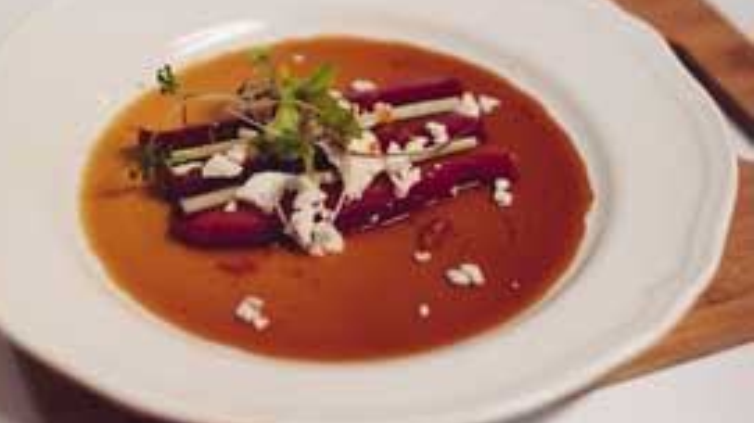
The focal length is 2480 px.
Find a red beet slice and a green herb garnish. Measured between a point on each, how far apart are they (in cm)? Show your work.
Red beet slice: pixel (351, 212), depth ≈ 70.8 cm
Green herb garnish: pixel (271, 112), depth ≈ 73.7 cm
Difference across the image ≈ 3.6 cm
Depth difference = 73.7 − 70.8 = 2.9 cm
Distance = √(difference across the image² + depth difference²) = √(3.6² + 2.9²) = 4.6 cm
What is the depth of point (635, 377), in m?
0.691
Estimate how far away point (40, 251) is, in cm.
68.3
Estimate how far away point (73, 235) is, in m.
0.699
